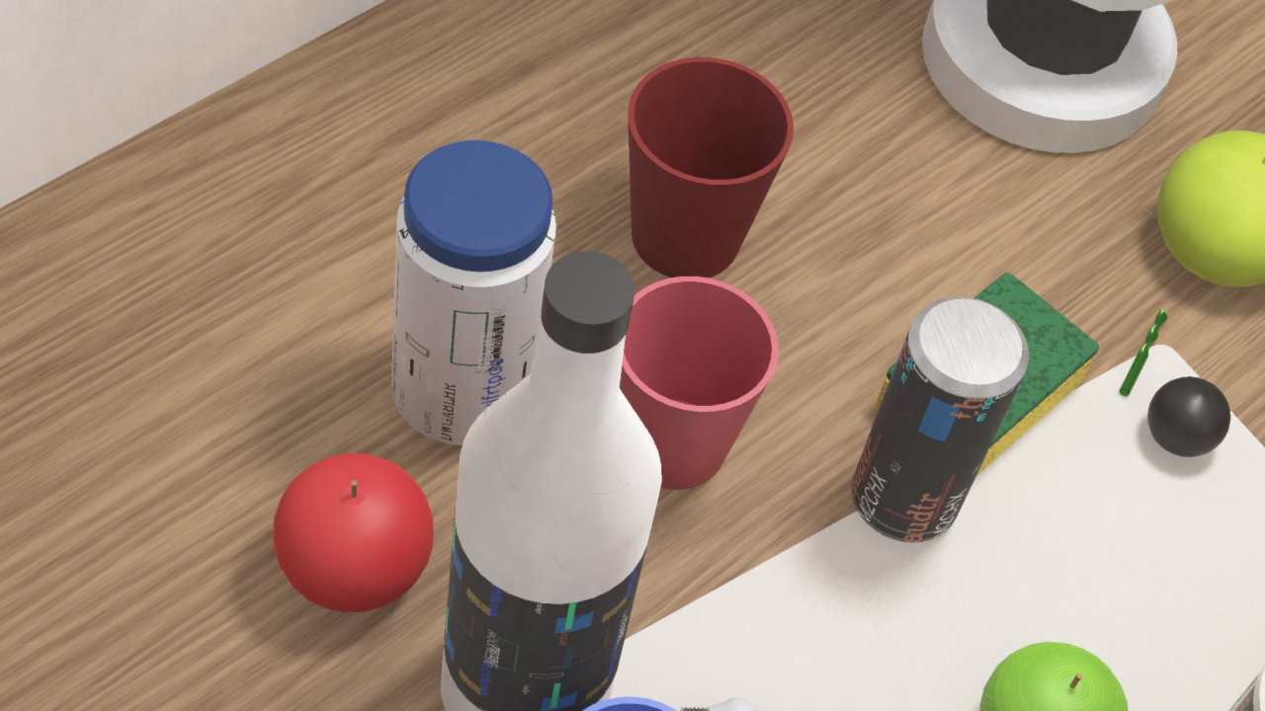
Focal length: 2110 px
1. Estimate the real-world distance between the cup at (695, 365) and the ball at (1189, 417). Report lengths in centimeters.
24.1 centimetres
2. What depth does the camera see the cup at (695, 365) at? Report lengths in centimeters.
101.4 centimetres
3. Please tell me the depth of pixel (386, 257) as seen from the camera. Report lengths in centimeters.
106.8 centimetres
